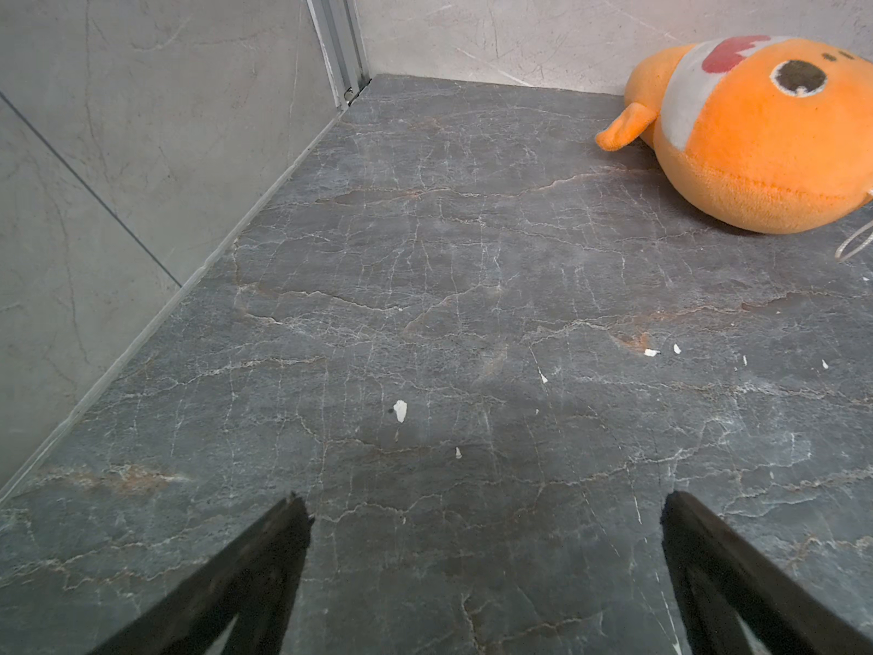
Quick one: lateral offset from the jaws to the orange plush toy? Right by 14.1 centimetres
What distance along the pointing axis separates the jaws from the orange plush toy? 13.1 centimetres
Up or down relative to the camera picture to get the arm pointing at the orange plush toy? Up
